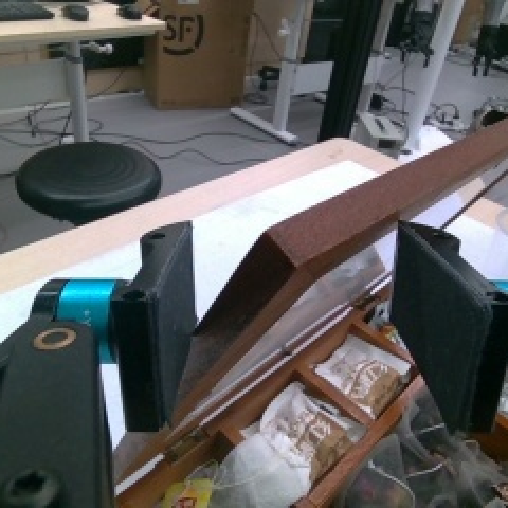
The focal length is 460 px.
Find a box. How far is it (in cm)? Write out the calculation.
Position in the image: (195, 53)
Opposite edges: (144, 53), (246, 53)
Span in the image = 246 - 144 = 102 px
True span ≈ 56.1 cm
Depth = focal length * true span / span in the image = 460 * 56.1 / 102 = 253.0 cm
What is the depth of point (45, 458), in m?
0.050
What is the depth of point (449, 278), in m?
0.082
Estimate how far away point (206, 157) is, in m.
2.191
